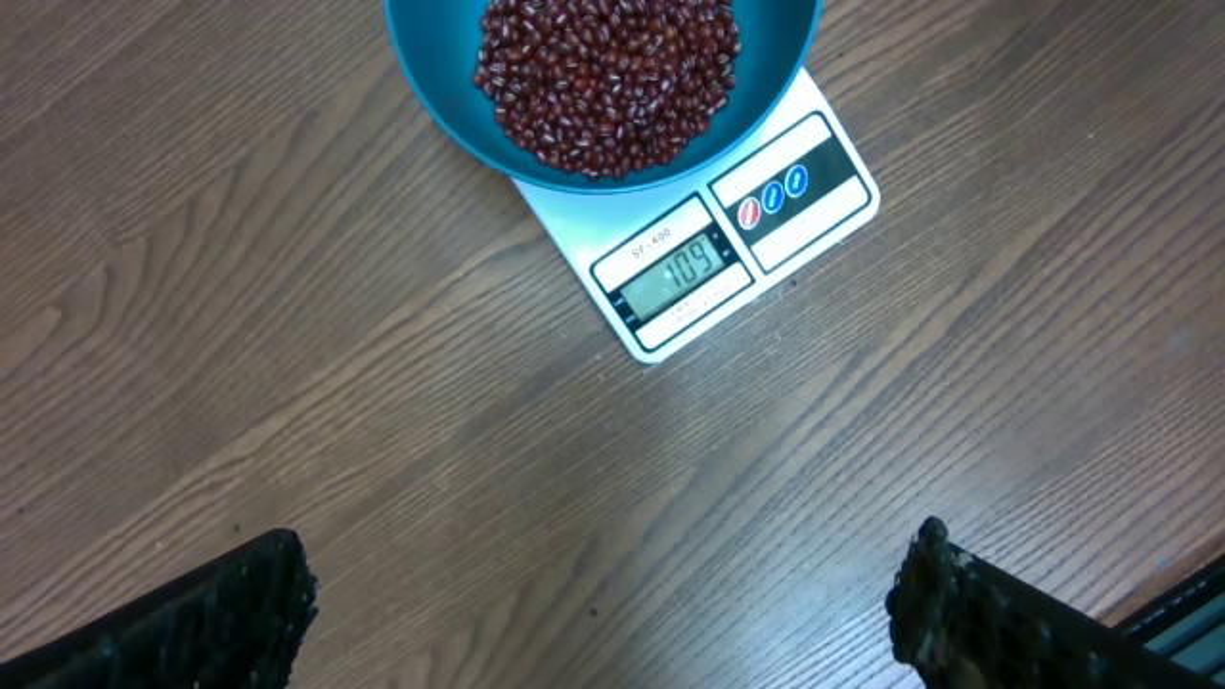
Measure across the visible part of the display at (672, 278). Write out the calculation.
Physical span ~ 5.3 cm
Edge pixels: (631, 308), (715, 248)
Span in pixels = sqrt((715 - 631)**2 + (308 - 248)**2) = 103 px
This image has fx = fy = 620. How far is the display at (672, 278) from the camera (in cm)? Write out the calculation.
Depth = focal length * physical span / span in pixels = 620 * 5.3 / 103 = 31.9 cm
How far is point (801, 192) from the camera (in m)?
0.317
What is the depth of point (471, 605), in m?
0.349
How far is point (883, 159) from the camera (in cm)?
33.3
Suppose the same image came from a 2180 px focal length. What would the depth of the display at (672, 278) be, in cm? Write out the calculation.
Depth = focal length * physical span / span in pixels = 2180 * 5.3 / 103 = 112.2 cm
